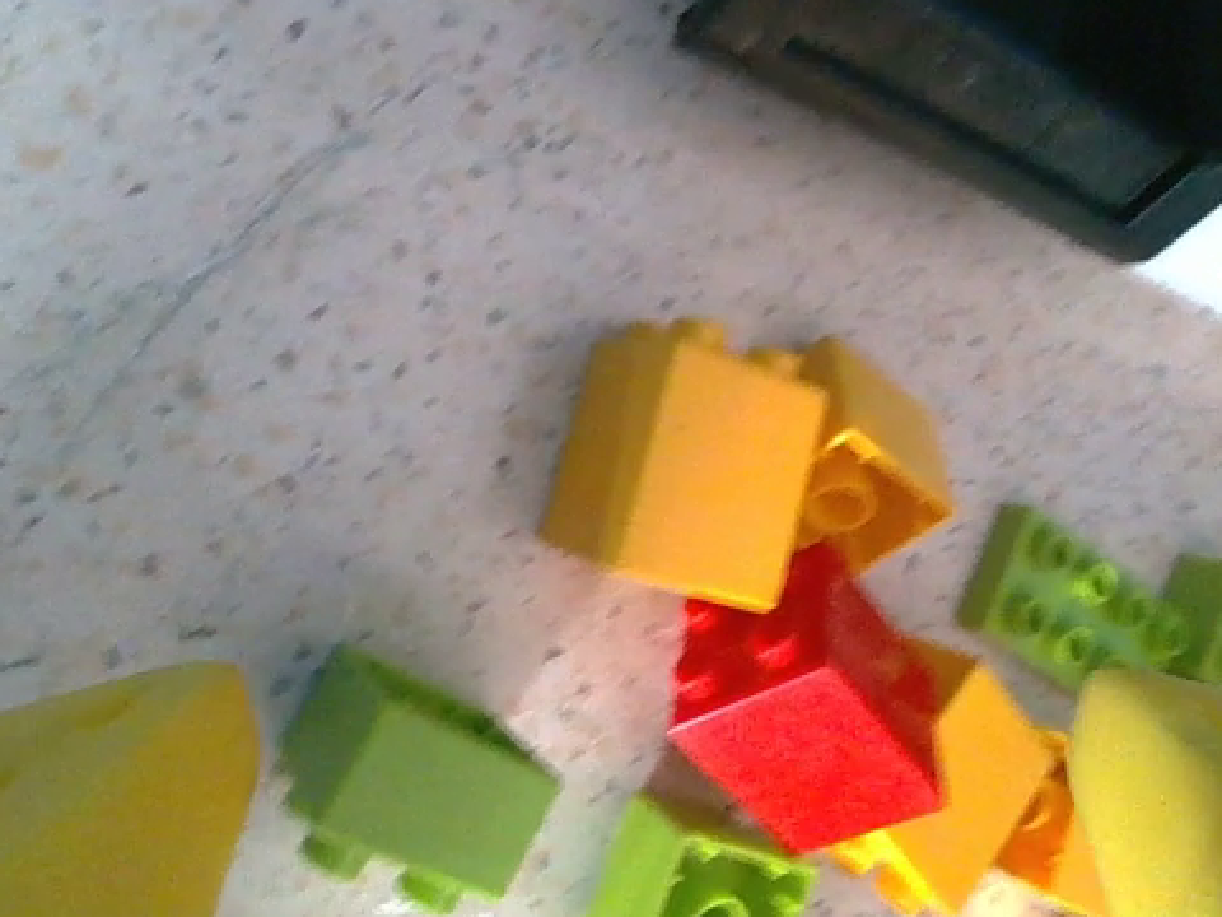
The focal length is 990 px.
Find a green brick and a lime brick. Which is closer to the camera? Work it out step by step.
Green brick: pixel (418, 775), depth ≈ 13.8 cm
Lime brick: pixel (698, 910), depth ≈ 16.8 cm
Depths: 13.8 < 16.8
Closer: green brick
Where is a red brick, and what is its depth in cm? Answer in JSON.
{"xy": [813, 706], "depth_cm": 15.9}
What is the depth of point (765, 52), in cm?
16.4
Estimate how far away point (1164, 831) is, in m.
0.077
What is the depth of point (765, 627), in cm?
16.4
